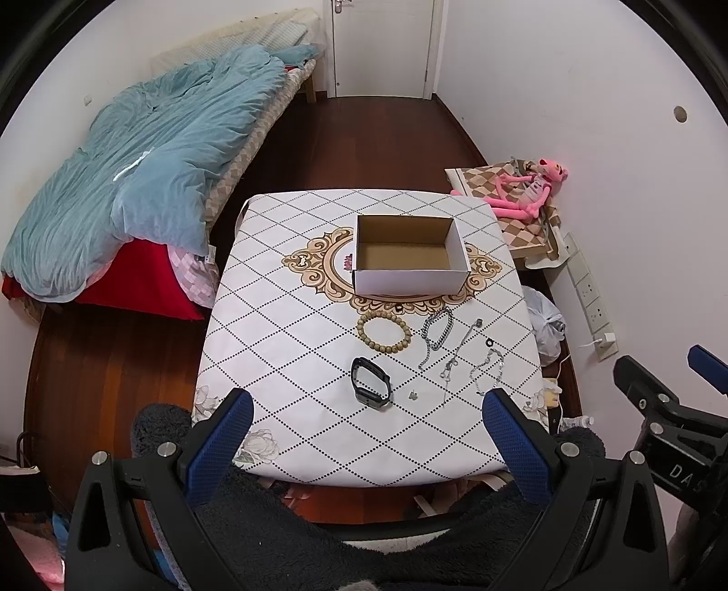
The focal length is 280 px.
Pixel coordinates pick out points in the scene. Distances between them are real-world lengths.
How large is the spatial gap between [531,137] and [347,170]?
37.43 inches

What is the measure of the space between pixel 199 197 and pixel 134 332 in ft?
2.62

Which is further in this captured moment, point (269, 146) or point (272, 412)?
point (269, 146)

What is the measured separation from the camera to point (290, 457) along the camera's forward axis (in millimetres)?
344

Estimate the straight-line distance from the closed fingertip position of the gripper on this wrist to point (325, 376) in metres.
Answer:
0.29

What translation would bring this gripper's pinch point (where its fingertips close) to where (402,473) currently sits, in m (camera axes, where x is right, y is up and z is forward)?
(0.051, -0.193, 0.205)

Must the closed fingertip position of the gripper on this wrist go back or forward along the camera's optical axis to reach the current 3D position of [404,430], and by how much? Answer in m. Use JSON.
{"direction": "forward", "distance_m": 0.236}

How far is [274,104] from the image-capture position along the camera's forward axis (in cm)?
94.9

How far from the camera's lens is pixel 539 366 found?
40.9cm

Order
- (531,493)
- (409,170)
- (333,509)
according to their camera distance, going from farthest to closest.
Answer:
(409,170) → (333,509) → (531,493)

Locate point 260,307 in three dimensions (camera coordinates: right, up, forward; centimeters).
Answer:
(-18.2, 0.3, 45.8)

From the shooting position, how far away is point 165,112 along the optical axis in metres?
0.85

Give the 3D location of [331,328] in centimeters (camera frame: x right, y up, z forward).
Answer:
(-5.4, -3.1, 44.2)

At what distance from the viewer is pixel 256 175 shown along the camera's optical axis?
4.474 ft

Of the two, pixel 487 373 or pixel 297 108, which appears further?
pixel 297 108

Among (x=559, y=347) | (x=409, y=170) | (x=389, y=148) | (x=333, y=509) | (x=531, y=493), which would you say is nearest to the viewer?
(x=531, y=493)

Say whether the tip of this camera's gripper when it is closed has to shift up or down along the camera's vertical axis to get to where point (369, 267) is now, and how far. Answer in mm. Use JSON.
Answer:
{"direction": "up", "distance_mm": 107}

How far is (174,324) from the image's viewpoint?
91.1 centimetres

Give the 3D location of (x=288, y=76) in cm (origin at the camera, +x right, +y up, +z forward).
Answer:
(-43.1, 129.2, 110.4)

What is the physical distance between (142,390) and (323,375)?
892 mm

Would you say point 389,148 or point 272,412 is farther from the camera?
point 389,148

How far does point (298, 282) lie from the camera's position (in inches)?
18.99

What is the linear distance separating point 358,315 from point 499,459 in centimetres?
32.3

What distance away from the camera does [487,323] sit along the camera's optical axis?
0.45 meters

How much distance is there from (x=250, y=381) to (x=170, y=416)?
14.9 centimetres

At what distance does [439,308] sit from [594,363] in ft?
2.17

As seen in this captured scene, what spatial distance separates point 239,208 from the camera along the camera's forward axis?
1224 millimetres
